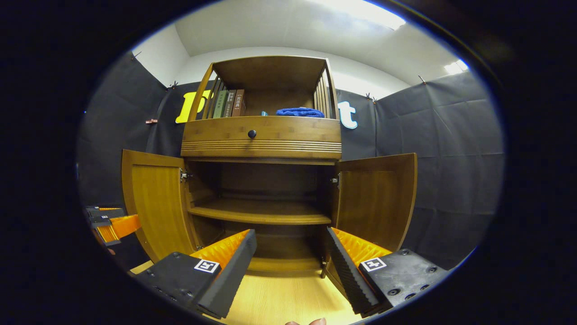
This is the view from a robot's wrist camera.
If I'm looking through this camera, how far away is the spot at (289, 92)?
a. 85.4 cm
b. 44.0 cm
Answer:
a
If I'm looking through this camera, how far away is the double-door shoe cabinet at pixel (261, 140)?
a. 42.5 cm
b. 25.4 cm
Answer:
a
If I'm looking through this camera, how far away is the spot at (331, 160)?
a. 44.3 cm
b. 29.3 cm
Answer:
a
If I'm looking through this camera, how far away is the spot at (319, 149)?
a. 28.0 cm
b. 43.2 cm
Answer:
b
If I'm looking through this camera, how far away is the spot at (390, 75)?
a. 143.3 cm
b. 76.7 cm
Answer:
a
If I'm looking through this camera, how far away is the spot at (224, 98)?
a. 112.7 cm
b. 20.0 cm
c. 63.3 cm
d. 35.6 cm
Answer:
c
